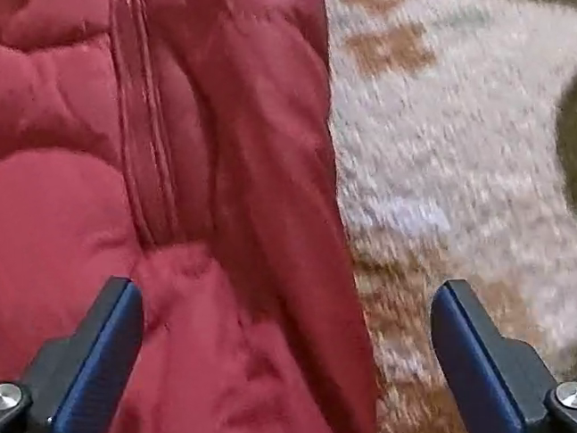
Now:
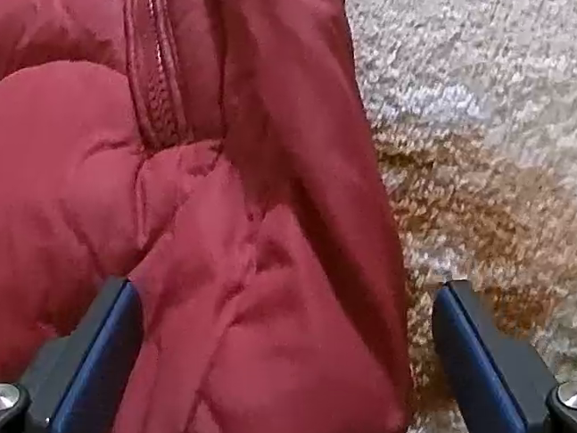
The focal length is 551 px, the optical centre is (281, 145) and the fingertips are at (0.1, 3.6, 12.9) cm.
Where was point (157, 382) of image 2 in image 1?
out of view
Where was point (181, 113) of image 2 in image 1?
[174, 215]
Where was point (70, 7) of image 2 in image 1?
[67, 94]
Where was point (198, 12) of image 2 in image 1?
[191, 118]
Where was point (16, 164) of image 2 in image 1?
[18, 252]
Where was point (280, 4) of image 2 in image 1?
[270, 134]
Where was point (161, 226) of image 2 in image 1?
[158, 321]
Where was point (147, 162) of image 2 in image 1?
[144, 262]
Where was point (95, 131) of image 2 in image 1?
[93, 228]
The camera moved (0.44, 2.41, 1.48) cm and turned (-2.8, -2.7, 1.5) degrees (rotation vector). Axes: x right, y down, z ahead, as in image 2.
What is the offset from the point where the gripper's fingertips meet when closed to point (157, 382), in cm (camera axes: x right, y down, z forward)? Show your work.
Same point in image 1: out of view, so can't triangulate
Depth by eye ≈ 10.9 cm
Right of the camera ≈ -2.7 cm
Down from the camera ≈ 5.1 cm
From the fingertips = (right, down, depth) - fingertips = (-2.7, 5.1, 10.9) - (0.1, 3.6, 12.9) = (-2.8, 1.5, -2.0) cm
Between the fingers? maybe
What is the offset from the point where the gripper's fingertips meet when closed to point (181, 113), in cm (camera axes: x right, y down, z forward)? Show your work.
Same point in image 1: (174, 215)
Lens distortion: small
Corrected for the turn = (174, 215) rotated by (2.8, 2.7, -1.5) degrees = (203, 190)
Shift in y = 190 - 113 = 77 px
Pixels from centre = 190 - 145 = 45 px
Depth = (focal length × move down - pixels from centre × move ahead) / shift = (551 × 2.41 - 45 × 1.48) / 77 = (1327.91 - 66.6) / 77 = 1261.31 / 77 = 16.4 cm
Right of the camera = (x - centre x) × depth / focal length = (181 - 281) × 16.4 / 551 = -3.0 cm
Down from the camera = (y - centre y) × depth / focal length = (113 - 145) × 16.4 / 551 = -1.0 cm
From the fingertips = (right, down, depth) - fingertips = (-3.0, -1.0, 16.4) - (0.1, 3.6, 12.9) = (-3.1, -4.6, 3.5) cm
Between the fingers? no
